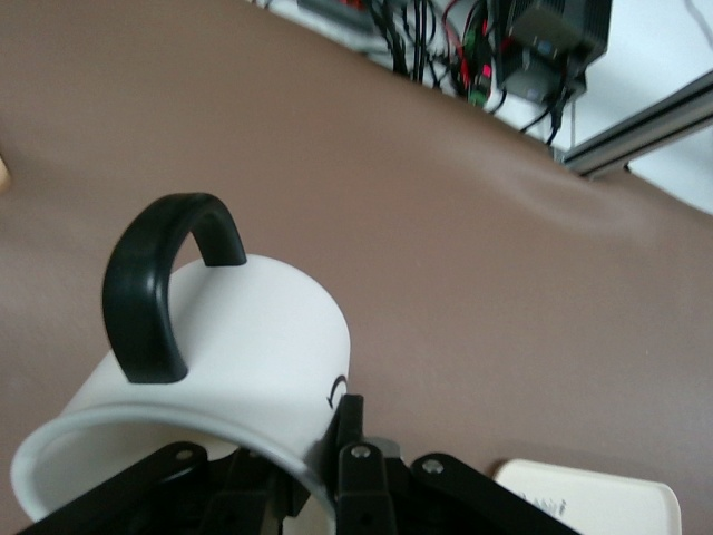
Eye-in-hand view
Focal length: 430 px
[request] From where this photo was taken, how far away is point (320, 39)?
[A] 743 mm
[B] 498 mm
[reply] [B]
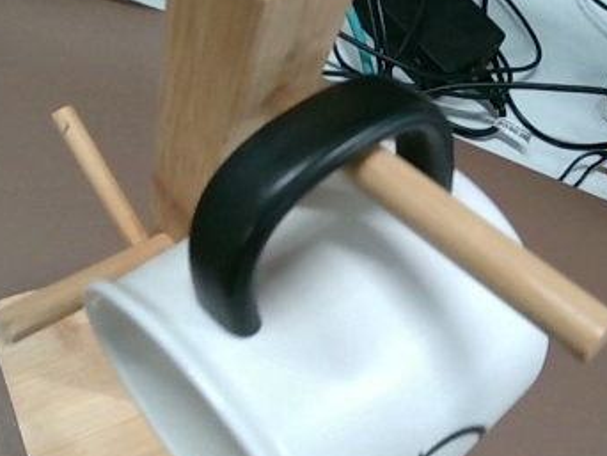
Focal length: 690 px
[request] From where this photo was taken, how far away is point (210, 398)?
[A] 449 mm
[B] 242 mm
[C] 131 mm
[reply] [C]
